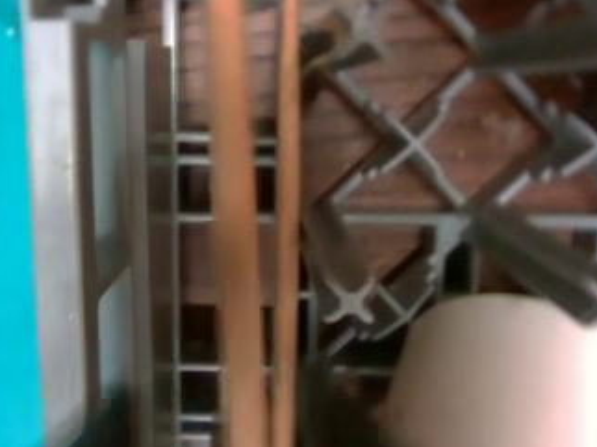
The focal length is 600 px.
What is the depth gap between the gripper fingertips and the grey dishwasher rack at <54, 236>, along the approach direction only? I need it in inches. That'd be 1.1 in.
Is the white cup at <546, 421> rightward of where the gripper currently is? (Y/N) Y
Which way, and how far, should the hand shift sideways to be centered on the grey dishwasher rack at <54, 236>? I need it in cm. About 3.2 cm to the left.
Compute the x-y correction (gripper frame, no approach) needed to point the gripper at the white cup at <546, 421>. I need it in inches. Move the gripper 2.8 in to the right and 1.2 in down.
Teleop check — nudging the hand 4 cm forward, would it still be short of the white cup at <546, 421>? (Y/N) N
